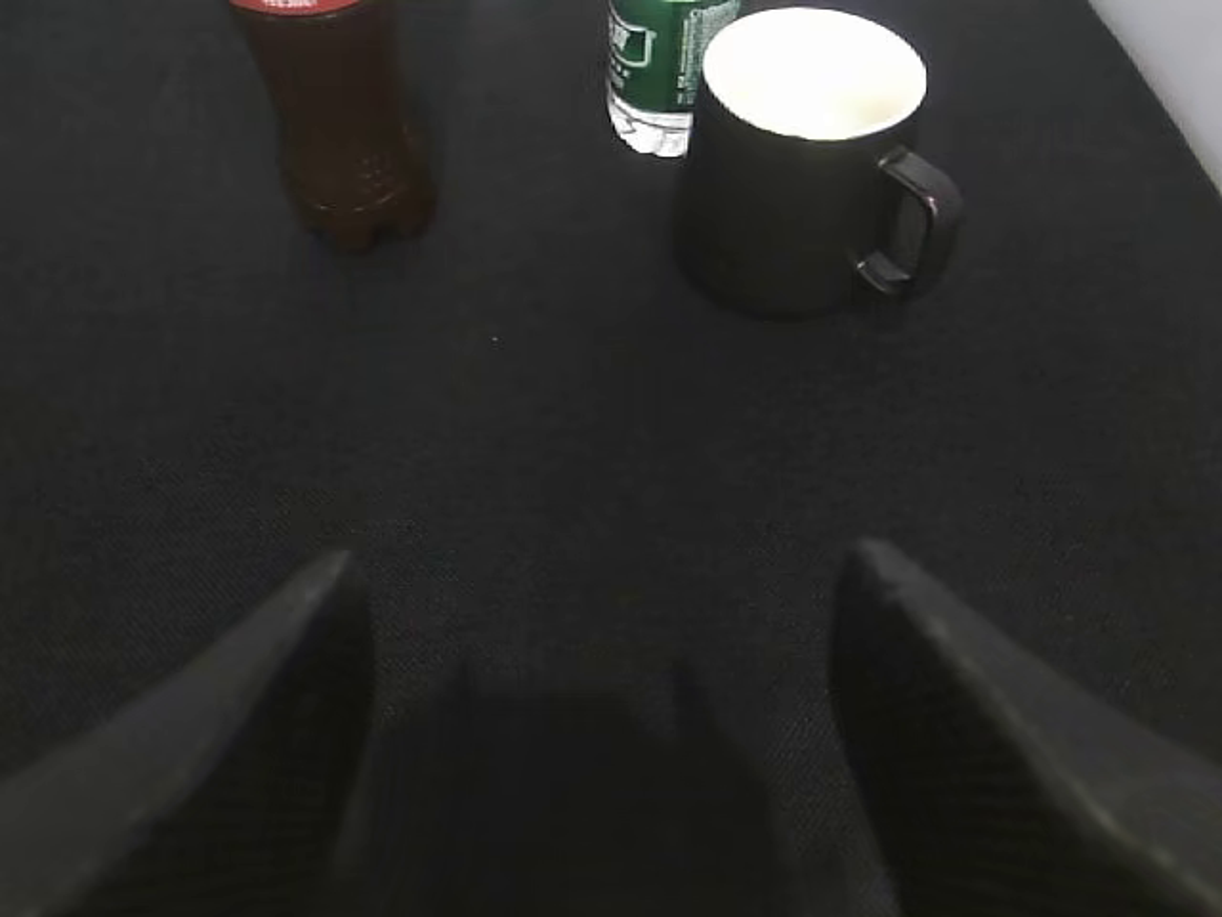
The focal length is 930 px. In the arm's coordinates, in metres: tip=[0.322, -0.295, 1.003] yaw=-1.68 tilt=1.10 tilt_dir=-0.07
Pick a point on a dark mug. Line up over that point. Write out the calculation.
Dark mug: at (793, 161)
Spot straight below the gripper: (636, 910)
Gap right in the image: about 0.065 m
Gap up in the image: about 0.225 m
Image right, in the arm's axes = (cos(yaw), sin(yaw)) = (cos(-1.68), sin(-1.68)) = (-0.109, -0.994)
Image up, in the arm's axes = (-sin(yaw), cos(yaw)) = (0.994, -0.109)
Move = gap right * image right + gap up * image up = 0.065 * (-0.109, -0.994) + 0.225 * (0.994, -0.109) = (0.217, -0.089) m
Target = tip + move = (0.322, -0.295) + (0.217, -0.089) = (0.539, -0.384) m
Distance to move = sqrt(0.217^2 + (-0.089)^2) = 0.235 m
Already lined up (within 0.02 m)? 0.235 >= 0.02, so no
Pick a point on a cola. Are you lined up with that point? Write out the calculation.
Cola: at (346, 115)
Spot straight below the gripper: (636, 910)
Gap right in the image: about -0.098 m
Gap up in the image: about 0.254 m
Image right, in the arm's axes = (cos(yaw), sin(yaw)) = (cos(-1.68), sin(-1.68)) = (-0.109, -0.994)
Image up, in the arm's axes = (-sin(yaw), cos(yaw)) = (0.994, -0.109)
Move = gap right * image right + gap up * image up = -0.098 * (-0.109, -0.994) + 0.254 * (0.994, -0.109) = (0.263, 0.070) m
Target = tip + move = (0.322, -0.295) + (0.263, 0.070) = (0.585, -0.225) m
Distance to move = sqrt(0.263^2 + 0.070^2) = 0.272 m
Lined up (within 0.02 m)? 0.272 >= 0.02, so no
